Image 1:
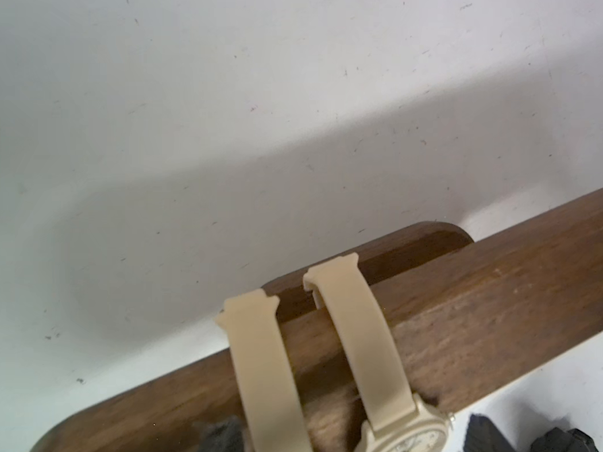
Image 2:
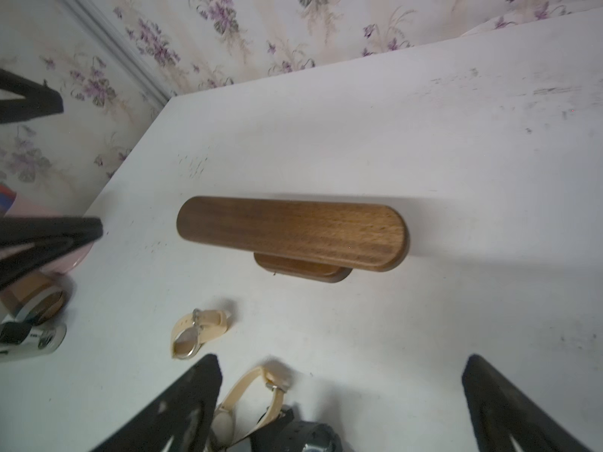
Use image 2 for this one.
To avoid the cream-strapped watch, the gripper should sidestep right.
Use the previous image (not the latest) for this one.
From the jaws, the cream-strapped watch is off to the right as seen in the photo.
